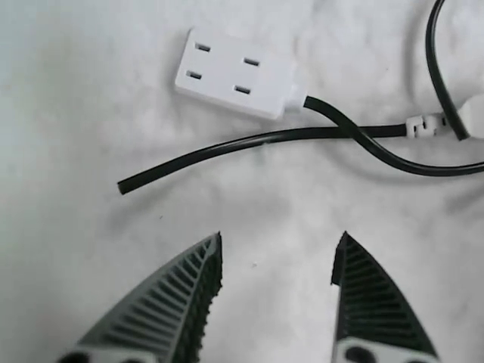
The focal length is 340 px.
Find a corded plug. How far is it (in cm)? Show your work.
Position in the image: (225, 71)
Edge pixels: (182, 56), (305, 97)
Size in pixels = √((305 − 182)² + (97 − 56)²) = 130 px
True size ≈ 5.3 cm
Depth = focal length × true size ÷ size in pixels = 340 × 5.3 ÷ 130 = 13.9 cm
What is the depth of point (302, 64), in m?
0.153
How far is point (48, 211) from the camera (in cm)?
17.0
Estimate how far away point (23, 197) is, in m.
0.171
